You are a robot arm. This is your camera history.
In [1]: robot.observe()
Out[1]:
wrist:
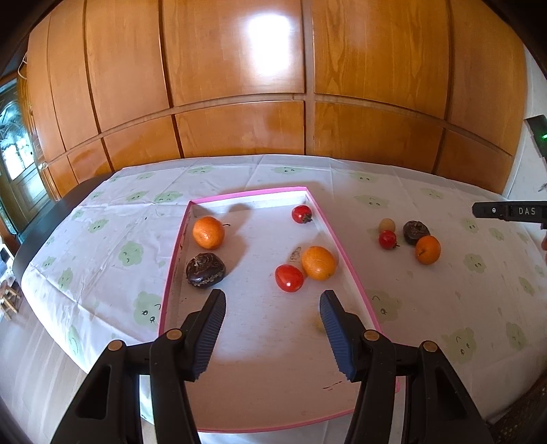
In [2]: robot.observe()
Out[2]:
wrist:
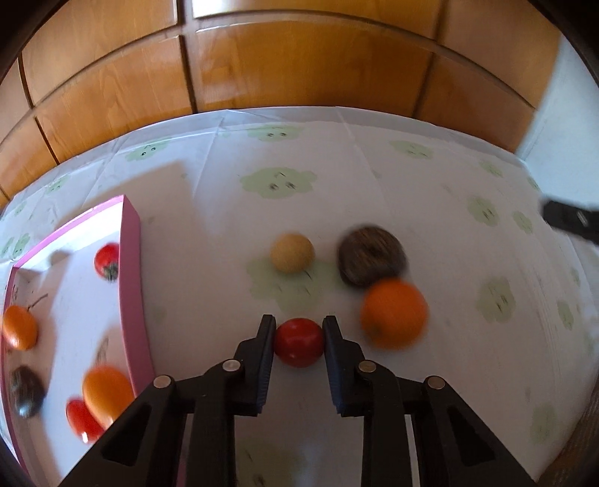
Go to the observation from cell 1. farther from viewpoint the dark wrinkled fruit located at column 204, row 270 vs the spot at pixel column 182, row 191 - The spot at pixel column 182, row 191
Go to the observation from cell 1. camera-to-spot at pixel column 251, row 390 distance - 14.2 centimetres
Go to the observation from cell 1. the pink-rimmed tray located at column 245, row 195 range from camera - 31.9 centimetres
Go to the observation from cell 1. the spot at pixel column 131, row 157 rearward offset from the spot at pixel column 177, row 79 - 19.1 centimetres
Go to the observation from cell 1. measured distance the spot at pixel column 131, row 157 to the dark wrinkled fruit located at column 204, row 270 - 67.6 centimetres
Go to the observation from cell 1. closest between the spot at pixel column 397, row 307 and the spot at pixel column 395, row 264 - The spot at pixel column 397, row 307
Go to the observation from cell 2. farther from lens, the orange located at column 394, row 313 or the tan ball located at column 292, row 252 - The tan ball
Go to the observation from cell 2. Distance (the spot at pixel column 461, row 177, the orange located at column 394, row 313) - 25.3 centimetres
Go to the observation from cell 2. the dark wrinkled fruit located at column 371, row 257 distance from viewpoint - 13.5 centimetres
